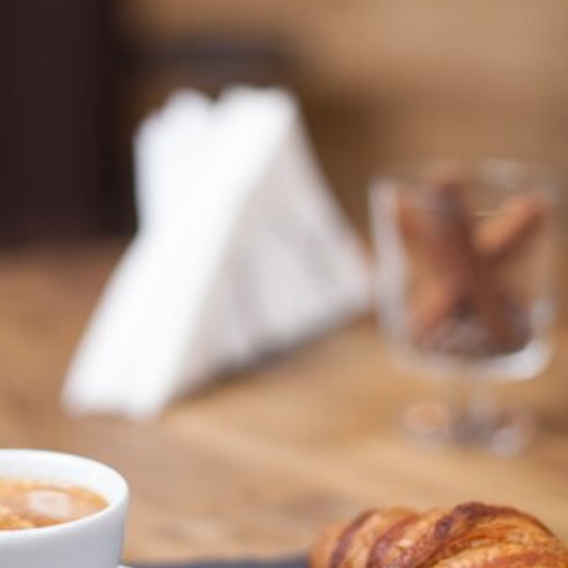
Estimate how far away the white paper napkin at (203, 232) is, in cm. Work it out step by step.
Edge pixels: (187, 92), (187, 393)
Actual span ≈ 15.2 cm
Span in pixels = 393 - 92 = 301 px
Focal length ≈ 2350 px
Depth = focal length * actual span / span in pixels = 2350 * 15.2 / 301 = 118.7 cm
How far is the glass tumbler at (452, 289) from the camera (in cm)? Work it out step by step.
Edge pixels: (465, 166), (463, 446)
Actual span ≈ 12.7 cm
Span in pixels = sqrt((465 - 463)^2 + (446 - 166)^2) = 280 px
Depth = focal length * actual span / span in pixels = 2350 * 12.7 / 280 = 106.6 cm
